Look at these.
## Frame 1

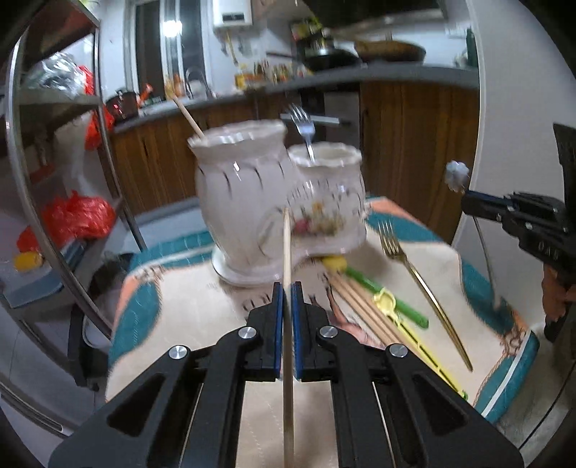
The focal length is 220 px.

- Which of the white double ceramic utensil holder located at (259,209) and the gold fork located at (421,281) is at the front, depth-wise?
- The white double ceramic utensil holder located at (259,209) and the gold fork located at (421,281) differ in depth, and the closer of them is the white double ceramic utensil holder.
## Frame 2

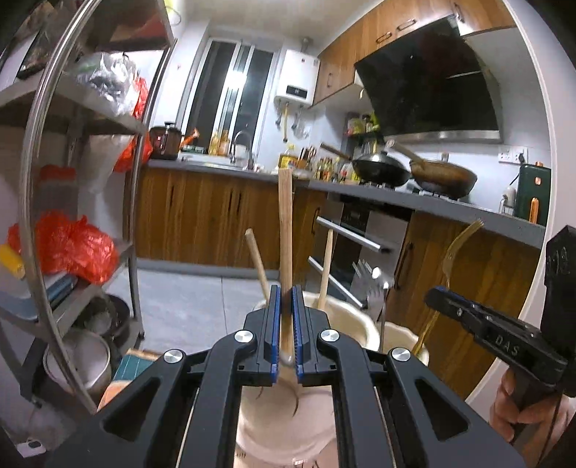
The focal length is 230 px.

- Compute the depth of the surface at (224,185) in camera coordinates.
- The camera is separated from the surface at (224,185) by 1435 mm.
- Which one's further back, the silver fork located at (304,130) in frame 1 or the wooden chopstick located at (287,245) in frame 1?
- Between the silver fork located at (304,130) in frame 1 and the wooden chopstick located at (287,245) in frame 1, the object deeper in the scene is the silver fork.
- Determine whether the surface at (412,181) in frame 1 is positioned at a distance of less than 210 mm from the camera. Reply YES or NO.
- NO
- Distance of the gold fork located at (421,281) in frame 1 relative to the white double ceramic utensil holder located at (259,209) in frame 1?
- Straight-line distance, the white double ceramic utensil holder located at (259,209) in frame 1 to the gold fork located at (421,281) in frame 1: 187 mm.
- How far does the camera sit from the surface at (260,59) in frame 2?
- The photo places the surface at (260,59) in frame 2 at a depth of 1839 mm.
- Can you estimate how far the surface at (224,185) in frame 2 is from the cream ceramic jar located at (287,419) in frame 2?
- The segment joining the cream ceramic jar located at (287,419) in frame 2 and the surface at (224,185) in frame 2 has a length of 1463 mm.
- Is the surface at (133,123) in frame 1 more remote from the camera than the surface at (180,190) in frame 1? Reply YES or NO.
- NO
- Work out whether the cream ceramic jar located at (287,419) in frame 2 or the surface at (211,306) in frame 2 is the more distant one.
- Comparing how far the cream ceramic jar located at (287,419) in frame 2 and the surface at (211,306) in frame 2 are from the camera, the farther is the surface at (211,306) in frame 2.
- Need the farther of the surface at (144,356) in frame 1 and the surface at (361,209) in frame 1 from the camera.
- From the camera's viewpoint, the farther of the surface at (144,356) in frame 1 and the surface at (361,209) in frame 1 is the surface at (361,209) in frame 1.
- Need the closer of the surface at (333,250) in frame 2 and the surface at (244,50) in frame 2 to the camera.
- Measured from the camera, the closer of the surface at (333,250) in frame 2 and the surface at (244,50) in frame 2 is the surface at (333,250) in frame 2.
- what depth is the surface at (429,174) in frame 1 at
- The distance from the camera to the surface at (429,174) in frame 1 is 452 mm.
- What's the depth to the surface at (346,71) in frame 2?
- From where the picture was taken, the surface at (346,71) in frame 2 is about 1311 mm away.
